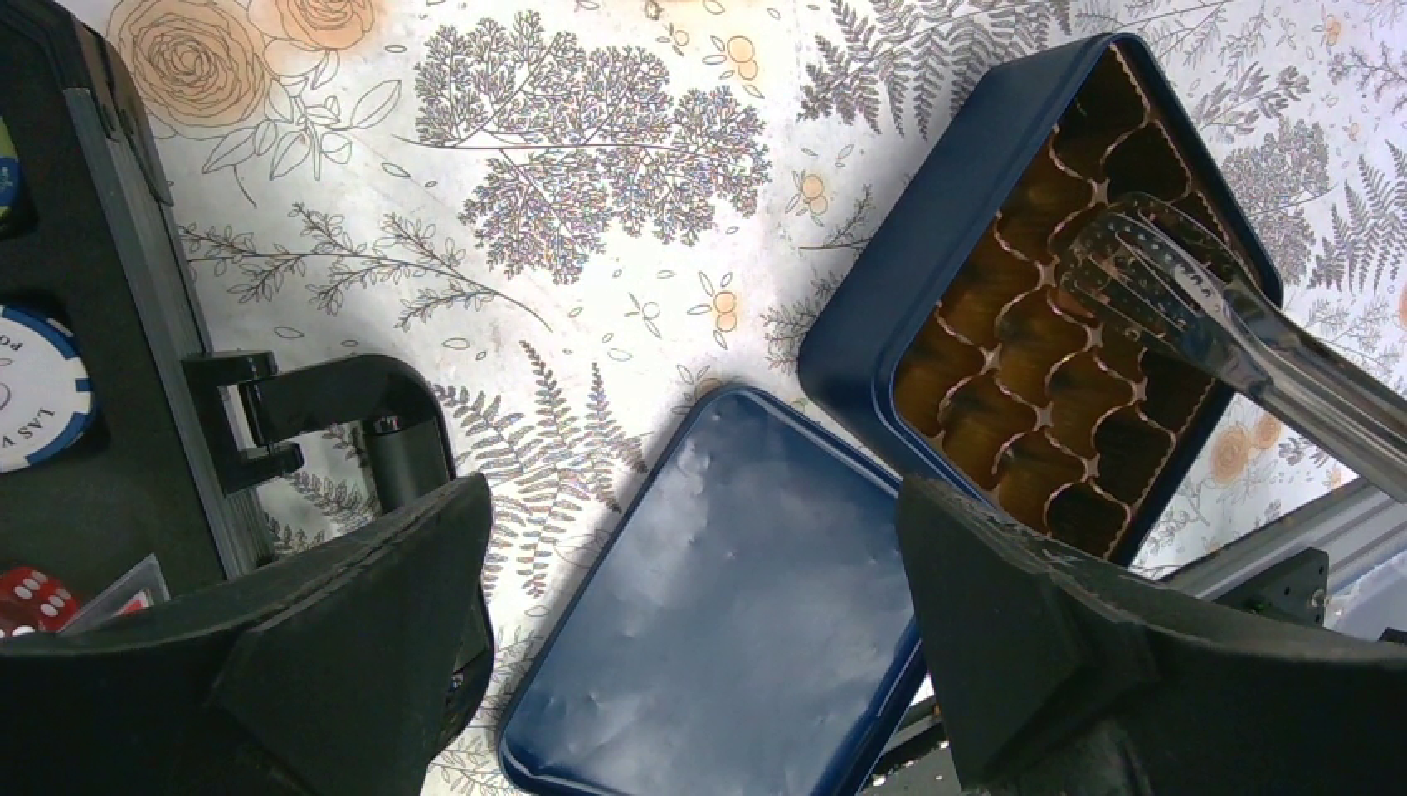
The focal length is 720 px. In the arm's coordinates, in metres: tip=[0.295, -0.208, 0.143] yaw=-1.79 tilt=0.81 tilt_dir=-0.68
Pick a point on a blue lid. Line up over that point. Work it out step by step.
Blue lid: at (725, 675)
Where the gripper would land: (550, 403)
Error right in the image ~ 0.075 m
Error up in the image ~ -0.131 m
Image right, in the arm's axes = (cos(yaw), sin(yaw)) = (cos(-1.79), sin(-1.79)) = (-0.217, -0.976)
Image up, in the arm's axes = (-sin(yaw), cos(yaw)) = (0.976, -0.217)
Move = error right * image right + error up * image up = 0.075 * (-0.217, -0.976) + (-0.131) * (0.976, -0.217) = (-0.144, -0.045) m
Target = tip + move = (0.295, -0.208) + (-0.144, -0.045) = (0.151, -0.253) m
Distance to move = sqrt((-0.144)**2 + (-0.045)**2) = 0.151 m
Lined up before the move (within 0.02 m)? 0.151 >= 0.02, so no
